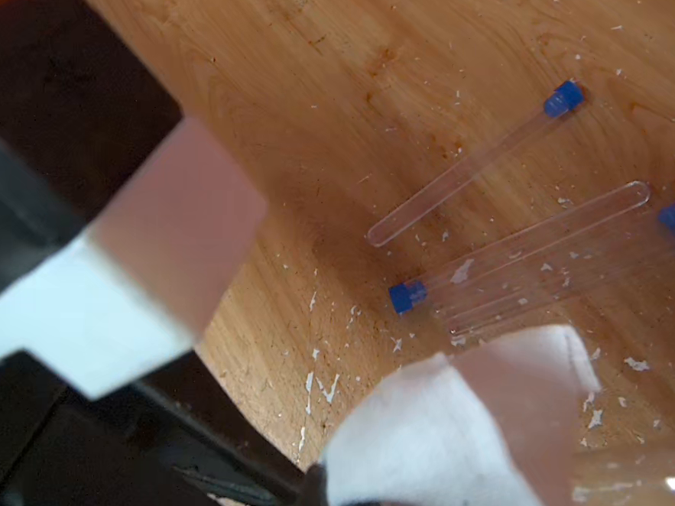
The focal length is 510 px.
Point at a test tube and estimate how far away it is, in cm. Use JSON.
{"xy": [565, 98], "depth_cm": 33.0}
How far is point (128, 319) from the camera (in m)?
0.08
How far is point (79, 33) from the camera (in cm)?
7.8
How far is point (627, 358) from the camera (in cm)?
27.8
